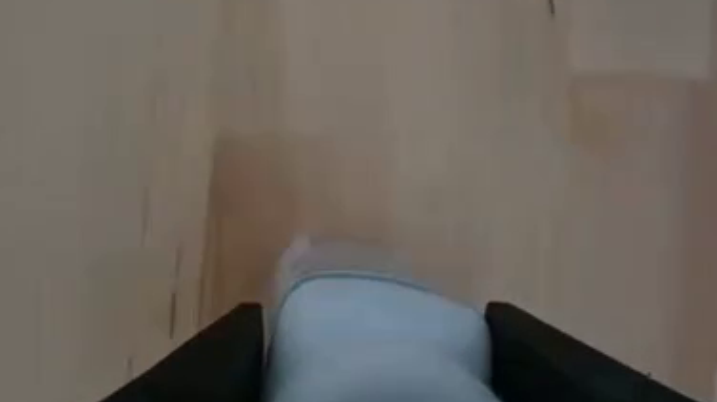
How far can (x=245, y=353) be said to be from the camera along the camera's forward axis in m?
0.084

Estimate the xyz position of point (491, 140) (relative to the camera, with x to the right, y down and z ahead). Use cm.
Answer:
(3.4, -1.6, 16.5)

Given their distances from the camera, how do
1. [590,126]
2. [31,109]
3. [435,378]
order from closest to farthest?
[435,378] < [31,109] < [590,126]

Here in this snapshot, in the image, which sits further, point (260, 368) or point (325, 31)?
point (325, 31)

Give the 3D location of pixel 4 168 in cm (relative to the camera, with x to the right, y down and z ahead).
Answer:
(-8.6, -0.8, 14.6)

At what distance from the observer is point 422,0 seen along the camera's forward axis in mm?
163

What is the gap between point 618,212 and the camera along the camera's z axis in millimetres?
170

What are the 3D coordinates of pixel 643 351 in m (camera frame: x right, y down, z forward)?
(0.078, 0.041, 0.171)

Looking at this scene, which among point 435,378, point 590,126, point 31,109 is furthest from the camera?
point 590,126

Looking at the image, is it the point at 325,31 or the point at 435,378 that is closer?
the point at 435,378

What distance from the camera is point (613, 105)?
0.559ft

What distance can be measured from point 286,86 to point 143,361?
7.8cm

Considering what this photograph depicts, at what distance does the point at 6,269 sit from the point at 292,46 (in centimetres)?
9.0

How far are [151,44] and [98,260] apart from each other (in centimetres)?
5.5

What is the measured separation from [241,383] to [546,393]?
0.040 m

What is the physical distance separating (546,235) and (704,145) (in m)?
0.052

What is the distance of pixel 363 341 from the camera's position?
0.267 feet

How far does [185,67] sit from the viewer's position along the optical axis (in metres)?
0.153

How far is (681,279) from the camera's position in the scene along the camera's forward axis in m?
0.173

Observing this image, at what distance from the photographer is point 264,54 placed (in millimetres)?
156

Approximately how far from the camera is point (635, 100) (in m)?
0.172

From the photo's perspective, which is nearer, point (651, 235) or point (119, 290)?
point (119, 290)

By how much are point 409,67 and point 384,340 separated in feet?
0.316
